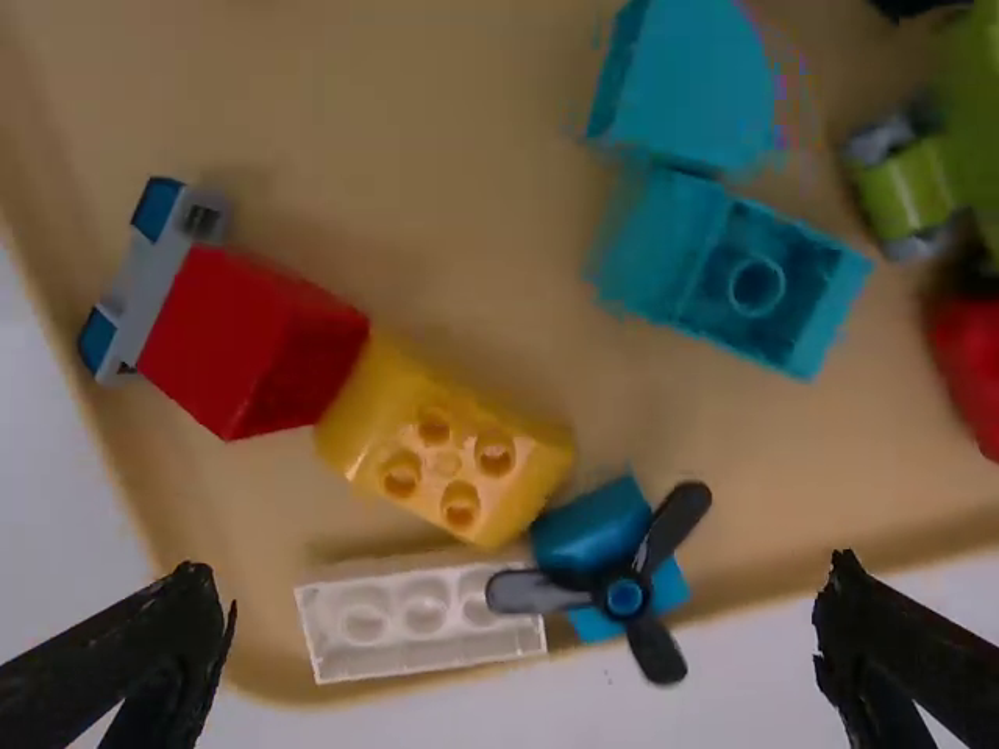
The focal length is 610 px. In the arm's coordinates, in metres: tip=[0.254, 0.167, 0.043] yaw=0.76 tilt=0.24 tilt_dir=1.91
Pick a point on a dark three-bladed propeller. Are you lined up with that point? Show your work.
Dark three-bladed propeller: at (623, 593)
Where the gripper would land: (493, 470)
Offset right in the picture: about 0.031 m
Offset up in the picture: about -0.032 m
Picture right, in the arm's axes = (cos(yaw), sin(yaw)) = (cos(0.76), sin(0.76)) = (0.725, 0.689)
Picture up, in the arm's axes = (-sin(yaw), cos(yaw)) = (-0.689, 0.725)
Move = offset right * picture right + offset up * picture up = 0.031 * (0.725, 0.689) + (-0.032) * (-0.689, 0.725) = (0.045, -0.002) m
Goal = tip + move = (0.254, 0.167) + (0.045, -0.002) = (0.299, 0.165) m
Length of the move = sqrt(0.045^2 + (-0.002)^2) = 0.045 m
Lined up (within 0.02 m)? 0.045 >= 0.02, so no
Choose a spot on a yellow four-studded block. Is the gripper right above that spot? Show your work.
Yellow four-studded block: at (445, 453)
Where the gripper would land: (493, 470)
Offset right in the picture: about -0.011 m
Offset up in the picture: about 0.004 m
Picture right, in the arm's axes = (cos(yaw), sin(yaw)) = (cos(0.76), sin(0.76)) = (0.725, 0.689)
Picture up, in the arm's axes = (-sin(yaw), cos(yaw)) = (-0.689, 0.725)
Move = offset right * picture right + offset up * picture up = -0.011 * (0.725, 0.689) + 0.004 * (-0.689, 0.725) = (-0.011, -0.005) m
Goal = tip + move = (0.254, 0.167) + (-0.011, -0.005) = (0.243, 0.162) m
Length of the move = sqrt((-0.011)^2 + (-0.005)^2) = 0.012 m
Lined up (within 0.02 m)? 0.012 < 0.02, so yes
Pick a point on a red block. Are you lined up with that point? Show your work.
Red block: at (252, 345)
Where the gripper would land: (493, 470)
Offset right in the picture: about -0.050 m
Offset up in the picture: about 0.033 m
Picture right, in the arm's axes = (cos(yaw), sin(yaw)) = (cos(0.76), sin(0.76)) = (0.725, 0.689)
Picture up, in the arm's axes = (-sin(yaw), cos(yaw)) = (-0.689, 0.725)
Move = offset right * picture right + offset up * picture up = -0.050 * (0.725, 0.689) + 0.033 * (-0.689, 0.725) = (-0.059, -0.011) m
Goal = tip + move = (0.254, 0.167) + (-0.059, -0.011) = (0.195, 0.156) m
Length of the move = sqrt((-0.059)^2 + (-0.011)^2) = 0.060 m
Lined up (within 0.02 m)? 0.060 >= 0.02, so no
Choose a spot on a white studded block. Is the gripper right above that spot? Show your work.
White studded block: at (414, 623)
Where the gripper would land: (493, 470)
Offset right in the picture: about -0.022 m
Offset up in the picture: about -0.051 m
Picture right, in the arm's axes = (cos(yaw), sin(yaw)) = (cos(0.76), sin(0.76)) = (0.725, 0.689)
Picture up, in the arm's axes = (-sin(yaw), cos(yaw)) = (-0.689, 0.725)
Move = offset right * picture right + offset up * picture up = -0.022 * (0.725, 0.689) + (-0.051) * (-0.689, 0.725) = (0.019, -0.052) m
Goal = tip + move = (0.254, 0.167) + (0.019, -0.052) = (0.273, 0.115) m
Length of the move = sqrt(0.019^2 + (-0.052)^2) = 0.055 m
Lined up (within 0.02 m)? 0.055 >= 0.02, so no
